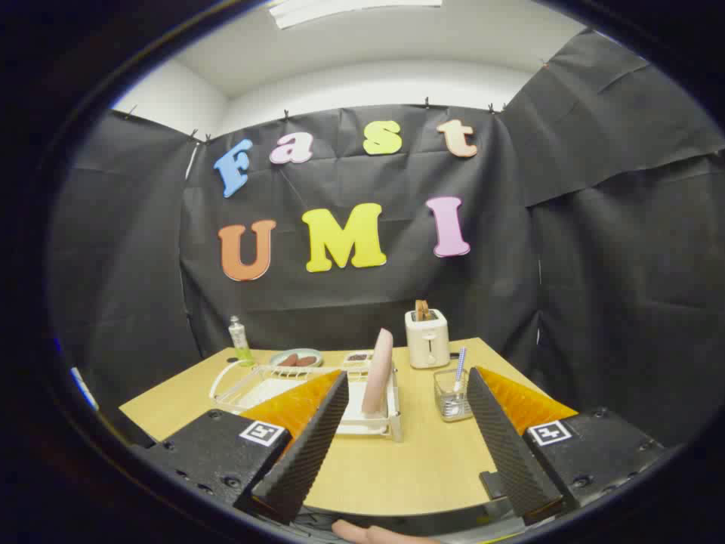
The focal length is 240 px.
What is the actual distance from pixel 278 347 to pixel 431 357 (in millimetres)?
720

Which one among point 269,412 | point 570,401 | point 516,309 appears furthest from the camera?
point 516,309

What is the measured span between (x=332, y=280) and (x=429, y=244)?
1.470ft

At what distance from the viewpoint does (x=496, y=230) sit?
96.2 centimetres

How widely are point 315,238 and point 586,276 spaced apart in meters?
1.110

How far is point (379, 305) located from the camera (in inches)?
40.03

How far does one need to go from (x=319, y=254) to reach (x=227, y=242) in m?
0.502

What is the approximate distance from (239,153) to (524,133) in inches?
59.37

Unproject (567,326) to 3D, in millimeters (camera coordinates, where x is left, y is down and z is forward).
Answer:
(-810, 255, 696)

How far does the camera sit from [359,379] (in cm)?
62.4

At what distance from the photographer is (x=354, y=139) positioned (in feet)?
3.435

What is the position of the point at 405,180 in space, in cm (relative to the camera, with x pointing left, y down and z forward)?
(-18.1, -47.9, 103.0)

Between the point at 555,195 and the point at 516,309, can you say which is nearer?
the point at 555,195

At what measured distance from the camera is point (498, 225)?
961 mm

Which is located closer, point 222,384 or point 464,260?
point 222,384

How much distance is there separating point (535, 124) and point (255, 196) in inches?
54.83

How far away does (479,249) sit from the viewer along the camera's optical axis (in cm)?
99.1

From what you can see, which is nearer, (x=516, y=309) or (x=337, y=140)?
(x=516, y=309)

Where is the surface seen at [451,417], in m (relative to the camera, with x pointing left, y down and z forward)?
(-0.156, 0.327, 0.369)

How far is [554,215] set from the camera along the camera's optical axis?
2.474ft

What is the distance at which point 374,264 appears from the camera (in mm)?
1027

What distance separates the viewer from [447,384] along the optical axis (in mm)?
453

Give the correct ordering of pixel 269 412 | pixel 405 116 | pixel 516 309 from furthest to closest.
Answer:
pixel 405 116 > pixel 516 309 > pixel 269 412
